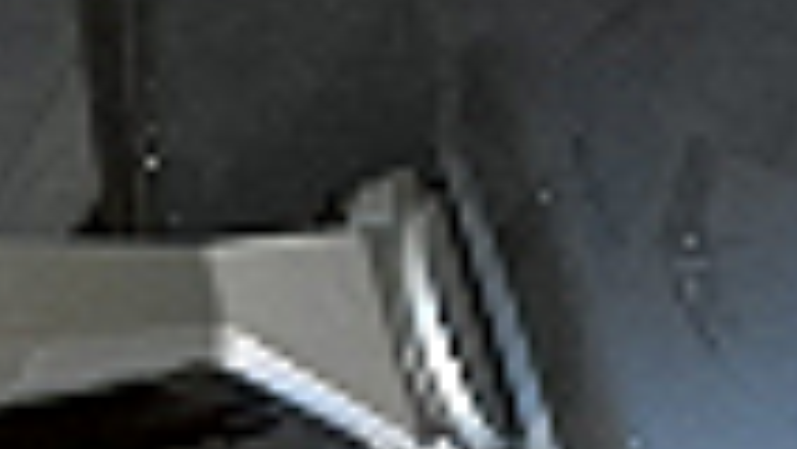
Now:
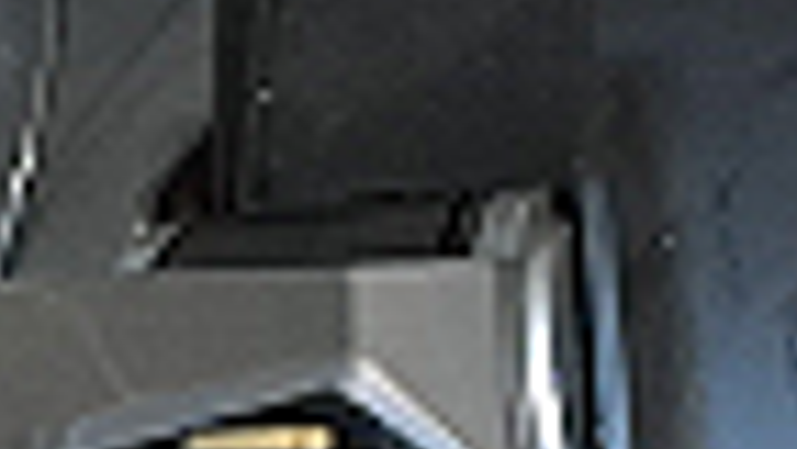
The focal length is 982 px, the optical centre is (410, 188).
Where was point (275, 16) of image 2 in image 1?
[146, 86]
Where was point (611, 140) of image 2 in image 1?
[470, 120]
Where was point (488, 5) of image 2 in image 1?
[340, 29]
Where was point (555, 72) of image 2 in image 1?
[412, 76]
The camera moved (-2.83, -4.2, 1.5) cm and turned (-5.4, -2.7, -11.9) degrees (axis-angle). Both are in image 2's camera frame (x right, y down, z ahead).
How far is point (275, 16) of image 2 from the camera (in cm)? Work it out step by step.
In image 1: (146, 86)
Lens distortion: small
With the camera's turn undone = (146, 86) rotated by (5.4, 2.7, 11.9) degrees = (227, -55)
Disparity in y = -55 − 16 = -71 px
Pixels from centre = -55 − 188 = -243 px
Depth = (focal length × move down − pixels from centre × move ahead) / disparity = (982 × (-4.2) − (-243) × 1.5) / (-71) = (-4124.4 − (-364.5)) / (-71) = -3759.9 / (-71) = 53.0 cm
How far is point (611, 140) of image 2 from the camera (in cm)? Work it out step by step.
In image 1: (470, 120)
Lens distortion: small
With the camera's turn undone = (470, 120) rotated by (5.4, 2.7, 11.9) degrees = (540, 45)
Disparity in y = 45 − 140 = -95 px
Pixels from centre = 45 − 188 = -143 px
Depth = (focal length × move down − pixels from centre × move ahead) / disparity = (982 × (-4.2) − (-143) × 1.5) / (-95) = (-4124.4 − (-214.5)) / (-95) = -3909.9 / (-95) = 41.2 cm
